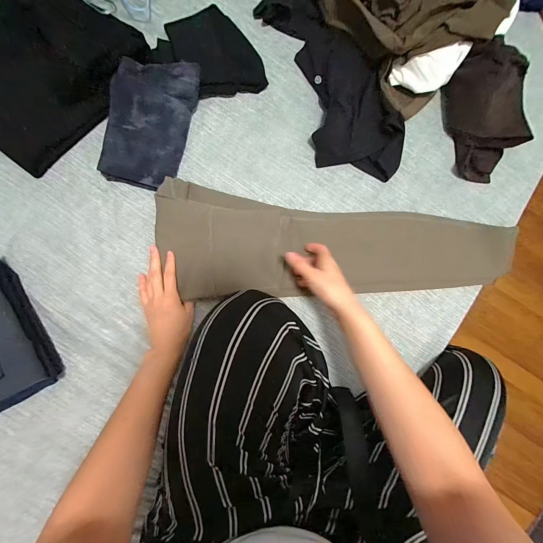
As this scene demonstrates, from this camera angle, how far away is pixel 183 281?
1.511 feet

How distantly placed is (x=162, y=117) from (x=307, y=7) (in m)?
0.362

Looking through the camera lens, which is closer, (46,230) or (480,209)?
(46,230)

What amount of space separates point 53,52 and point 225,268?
0.450m

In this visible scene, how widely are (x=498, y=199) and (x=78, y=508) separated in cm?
78.2

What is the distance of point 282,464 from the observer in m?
0.371

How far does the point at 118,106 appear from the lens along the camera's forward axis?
46.4 centimetres

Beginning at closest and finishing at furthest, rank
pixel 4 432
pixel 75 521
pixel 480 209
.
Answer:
pixel 75 521 → pixel 4 432 → pixel 480 209

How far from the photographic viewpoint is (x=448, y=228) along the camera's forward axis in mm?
535

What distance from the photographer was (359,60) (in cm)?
52.2

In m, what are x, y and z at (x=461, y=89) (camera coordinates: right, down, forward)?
(0.364, -0.349, 0.528)

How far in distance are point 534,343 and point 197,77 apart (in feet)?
4.375

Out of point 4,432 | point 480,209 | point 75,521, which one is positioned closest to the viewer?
point 75,521

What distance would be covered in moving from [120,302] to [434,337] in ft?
1.851

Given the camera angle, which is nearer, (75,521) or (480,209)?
(75,521)

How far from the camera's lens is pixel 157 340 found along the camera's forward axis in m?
0.422

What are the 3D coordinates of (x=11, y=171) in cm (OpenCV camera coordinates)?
(-45.9, -17.6, 48.5)

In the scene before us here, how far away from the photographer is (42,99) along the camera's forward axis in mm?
467

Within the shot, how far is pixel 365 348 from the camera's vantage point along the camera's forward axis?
1.181 feet

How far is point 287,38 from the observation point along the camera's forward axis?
55.4 centimetres

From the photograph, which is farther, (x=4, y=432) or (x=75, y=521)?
(x=4, y=432)

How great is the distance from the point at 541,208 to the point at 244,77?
4.047 feet

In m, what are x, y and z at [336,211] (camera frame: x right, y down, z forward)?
(0.123, -0.114, 0.523)
